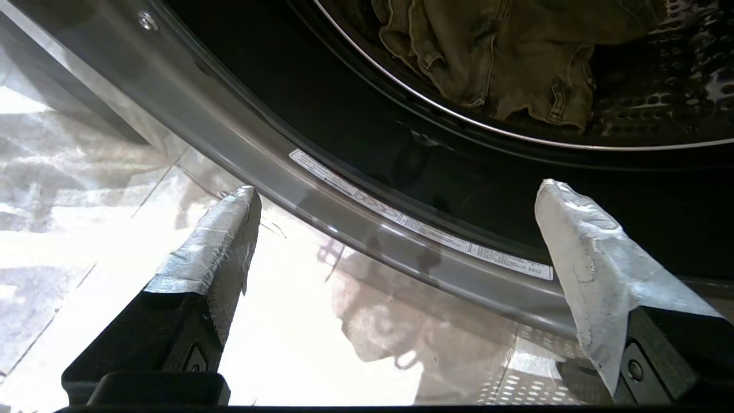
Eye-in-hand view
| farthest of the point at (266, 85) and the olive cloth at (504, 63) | The olive cloth at (504, 63) |
